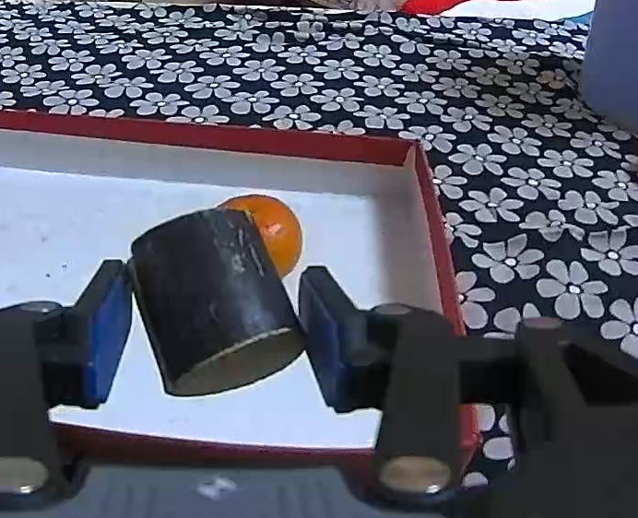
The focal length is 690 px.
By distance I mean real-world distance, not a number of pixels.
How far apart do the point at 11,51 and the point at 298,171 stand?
0.320 metres

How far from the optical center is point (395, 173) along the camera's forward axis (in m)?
0.357

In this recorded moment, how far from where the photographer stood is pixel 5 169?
35.9 cm

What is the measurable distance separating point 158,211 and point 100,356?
0.250 metres

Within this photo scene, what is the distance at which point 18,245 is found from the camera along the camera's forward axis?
313 mm

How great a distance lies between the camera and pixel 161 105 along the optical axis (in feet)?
1.490

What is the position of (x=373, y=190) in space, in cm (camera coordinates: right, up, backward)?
(2.9, 3.6, -36.2)

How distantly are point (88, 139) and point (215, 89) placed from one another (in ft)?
0.481

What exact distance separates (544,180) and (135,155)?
24.0 centimetres

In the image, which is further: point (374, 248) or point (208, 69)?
point (208, 69)

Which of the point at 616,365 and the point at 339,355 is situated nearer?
the point at 616,365

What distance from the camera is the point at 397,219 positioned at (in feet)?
1.147

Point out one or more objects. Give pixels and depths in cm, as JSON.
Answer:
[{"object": "flowered cloth", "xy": [143, 63], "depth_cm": 50.7}, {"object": "dark cylinder", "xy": [214, 300], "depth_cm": 12.7}]

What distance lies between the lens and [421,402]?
0.079m

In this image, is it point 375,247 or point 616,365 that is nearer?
point 616,365

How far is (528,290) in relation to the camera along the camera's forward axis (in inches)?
12.36

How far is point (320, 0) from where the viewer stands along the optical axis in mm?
1064

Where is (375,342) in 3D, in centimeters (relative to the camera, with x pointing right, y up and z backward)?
(0.9, -1.3, -10.5)
